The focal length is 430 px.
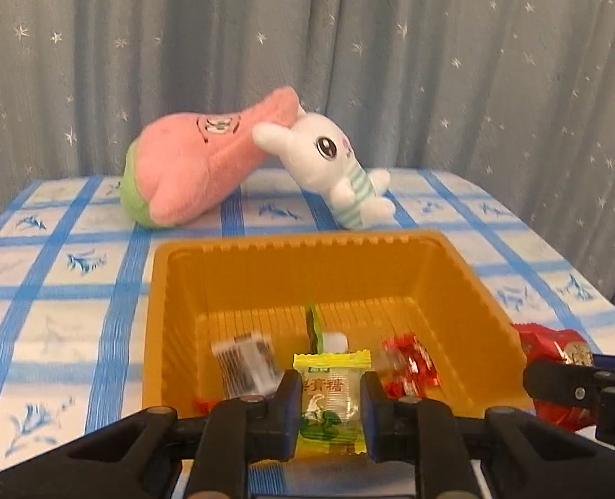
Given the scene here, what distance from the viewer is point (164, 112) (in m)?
0.69

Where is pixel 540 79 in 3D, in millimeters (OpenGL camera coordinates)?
(468, 357, -725)

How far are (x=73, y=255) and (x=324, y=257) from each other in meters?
0.29

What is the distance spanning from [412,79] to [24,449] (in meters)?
0.79

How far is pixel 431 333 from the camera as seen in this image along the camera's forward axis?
0.38 m

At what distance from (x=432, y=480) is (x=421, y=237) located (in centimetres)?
34.6

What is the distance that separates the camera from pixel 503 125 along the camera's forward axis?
0.80m

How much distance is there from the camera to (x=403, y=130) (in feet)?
2.54

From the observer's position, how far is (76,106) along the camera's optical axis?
607 millimetres

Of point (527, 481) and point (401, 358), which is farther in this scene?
point (401, 358)

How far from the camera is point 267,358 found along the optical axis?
29.3 cm

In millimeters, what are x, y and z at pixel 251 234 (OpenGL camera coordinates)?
(-68, 18, -512)

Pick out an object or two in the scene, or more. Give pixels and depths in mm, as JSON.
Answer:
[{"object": "orange tray", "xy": [288, 252], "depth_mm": 369}, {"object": "yellow-green candy", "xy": [331, 401], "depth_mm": 135}]

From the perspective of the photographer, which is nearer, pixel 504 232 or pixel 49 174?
pixel 504 232

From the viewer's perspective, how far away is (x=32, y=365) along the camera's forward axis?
0.978 feet

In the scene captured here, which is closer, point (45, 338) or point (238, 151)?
point (45, 338)

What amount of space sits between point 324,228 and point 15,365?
38.7cm

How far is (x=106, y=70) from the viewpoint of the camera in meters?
0.60
